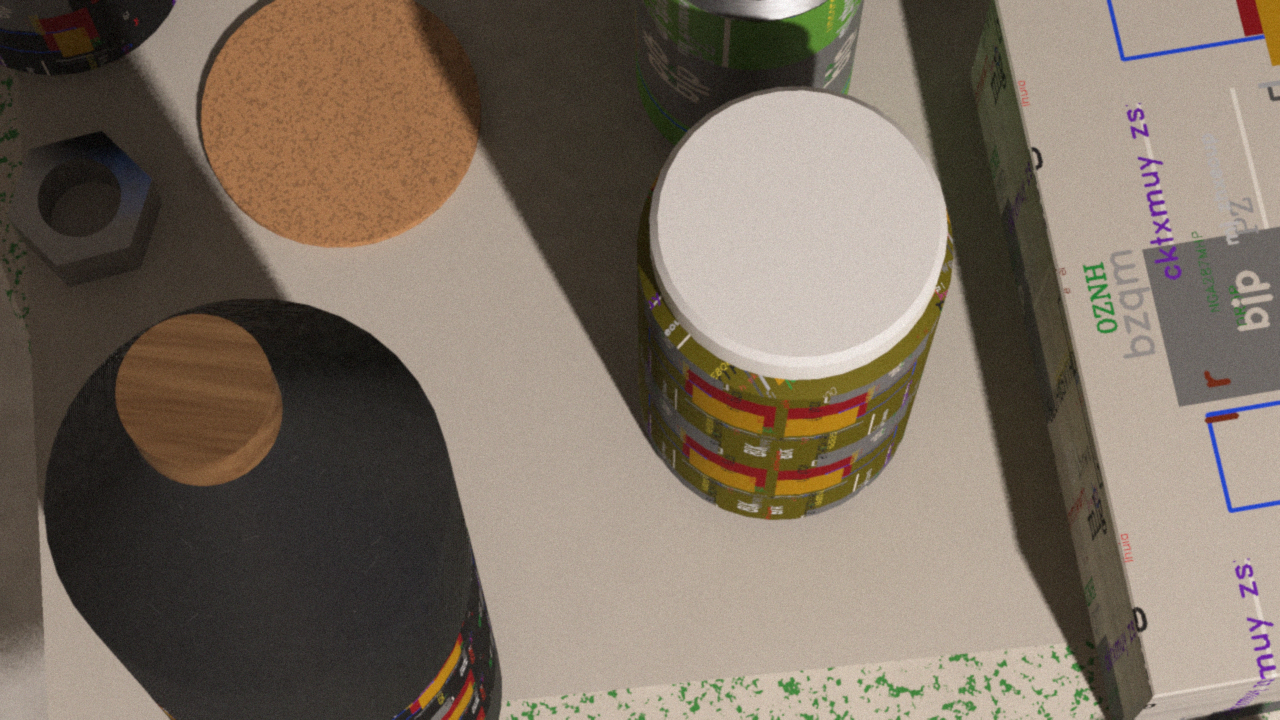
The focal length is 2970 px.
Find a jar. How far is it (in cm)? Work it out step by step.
Pixel: (788, 299)
Edges: (637, 257), (930, 346)
Span in the image = √((930 − 637)² + (346 − 257)²) = 306 px
Physical span ≈ 7.8 cm
Distance = focal length × physical span ÷ span in the image = 2970 × 7.8 ÷ 306 = 75.7 cm
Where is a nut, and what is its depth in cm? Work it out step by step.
Pixel: (67, 173)
Edges: (29, 152), (141, 263)
Span in the image = √((141 − 29)² + (263 − 152)²) = 158 px
Physical span ≈ 4.7 cm
Distance = focal length × physical span ÷ span in the image = 2970 × 4.7 ÷ 158 = 88.3 cm
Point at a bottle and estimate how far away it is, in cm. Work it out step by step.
Pixel: (270, 524)
Edges: (44, 508), (461, 508)
Span in the image = 461 − 44 = 417 px
Physical span ≈ 9.0 cm
Distance = focal length × physical span ÷ span in the image = 2970 × 9.0 ÷ 417 = 64.1 cm
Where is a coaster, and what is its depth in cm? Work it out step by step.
Pixel: (341, 118)
Edges: (201, 124), (480, 124)
Span in the image = 480 − 201 = 279 px
Physical span ≈ 8.6 cm
Distance = focal length × physical span ÷ span in the image = 2970 × 8.6 ÷ 279 = 91.5 cm
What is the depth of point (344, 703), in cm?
66.2
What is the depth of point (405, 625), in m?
0.64
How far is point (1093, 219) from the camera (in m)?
0.83
